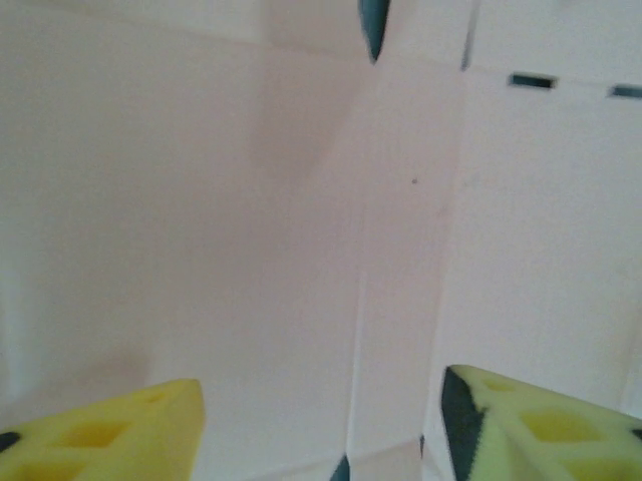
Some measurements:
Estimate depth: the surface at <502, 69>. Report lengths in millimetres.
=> 144 millimetres.
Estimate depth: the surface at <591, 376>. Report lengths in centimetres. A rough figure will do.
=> 21 centimetres.
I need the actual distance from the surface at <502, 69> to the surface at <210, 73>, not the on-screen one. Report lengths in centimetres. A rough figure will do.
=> 11 centimetres.
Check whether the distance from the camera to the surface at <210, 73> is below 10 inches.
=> Yes.
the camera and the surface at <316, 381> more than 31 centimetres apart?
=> No.
